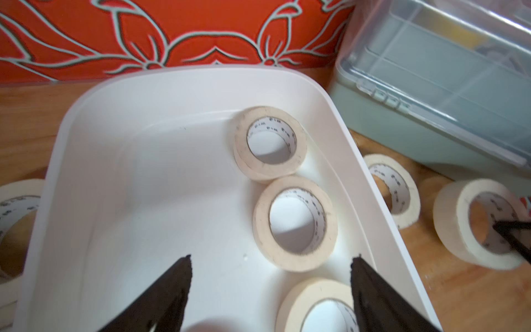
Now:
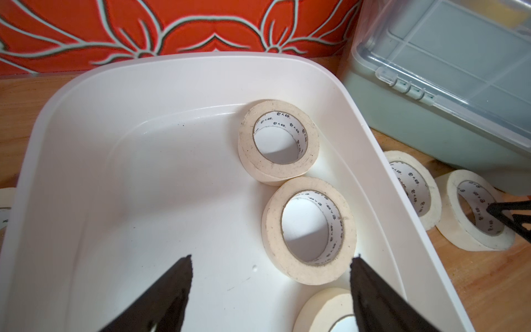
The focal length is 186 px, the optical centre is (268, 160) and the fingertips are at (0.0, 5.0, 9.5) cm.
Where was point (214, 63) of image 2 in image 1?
[213, 75]
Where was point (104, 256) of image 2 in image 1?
[111, 243]
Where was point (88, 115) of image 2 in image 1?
[103, 119]
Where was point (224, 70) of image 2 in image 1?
[222, 81]
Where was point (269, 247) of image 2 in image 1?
[257, 237]
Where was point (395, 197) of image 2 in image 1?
[371, 197]
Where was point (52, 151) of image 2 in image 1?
[73, 149]
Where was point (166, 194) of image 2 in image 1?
[167, 189]
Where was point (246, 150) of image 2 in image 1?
[240, 151]
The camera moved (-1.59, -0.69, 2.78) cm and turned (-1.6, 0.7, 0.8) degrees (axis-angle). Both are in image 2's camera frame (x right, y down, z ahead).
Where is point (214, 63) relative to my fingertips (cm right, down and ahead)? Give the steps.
Same point in image 1: (213, 75)
Lens distortion: small
With the camera's turn undone = (213, 75) rotated by (1.6, -0.7, -0.8) degrees = (209, 69)
Parallax in y = 69 - 63 = 6 px, too small to triangulate
Estimated depth ≈ 23.2 cm
Right of the camera ≈ -6.7 cm
Down from the camera ≈ -11.3 cm
From the fingertips = (right, down, depth) - fingertips = (-6.7, -11.3, 23.2) - (0.0, 5.0, 9.5) = (-6.7, -16.3, 13.7) cm
Would closing now pinch that exact spot? no
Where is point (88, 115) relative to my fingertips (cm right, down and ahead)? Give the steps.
Same point in image 1: (103, 119)
Lens distortion: small
With the camera's turn undone = (103, 119) rotated by (1.6, -0.7, -0.8) degrees = (97, 115)
Parallax in x = 97 - 88 = 9 px, too small to triangulate
Estimated depth ≈ 19.5 cm
Right of the camera ≈ -18.9 cm
Down from the camera ≈ -4.4 cm
From the fingertips = (right, down, depth) - fingertips = (-18.9, -4.4, 19.5) - (0.0, 5.0, 9.5) = (-18.9, -9.4, 10.0) cm
Would closing now pinch that exact spot? no
